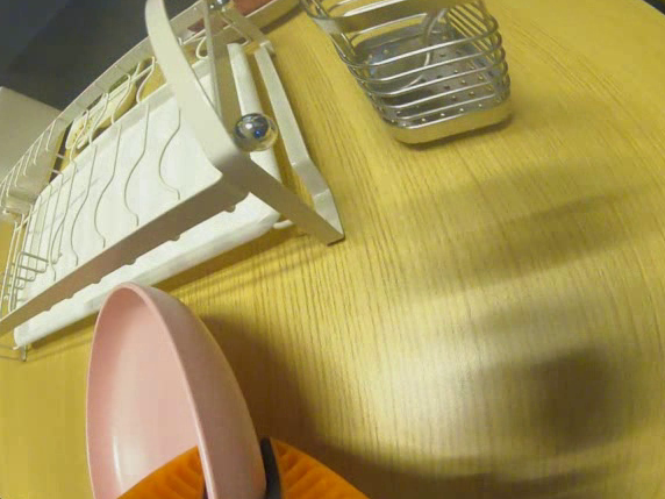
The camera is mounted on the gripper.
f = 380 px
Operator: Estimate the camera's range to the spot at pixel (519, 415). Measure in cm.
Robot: 13
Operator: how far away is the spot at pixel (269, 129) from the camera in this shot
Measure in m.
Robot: 0.13
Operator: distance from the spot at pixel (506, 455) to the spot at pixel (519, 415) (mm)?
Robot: 19
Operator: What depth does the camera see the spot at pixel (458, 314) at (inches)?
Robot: 6
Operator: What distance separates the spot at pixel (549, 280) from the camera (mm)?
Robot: 143
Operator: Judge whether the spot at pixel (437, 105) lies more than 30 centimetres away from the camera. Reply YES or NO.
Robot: NO
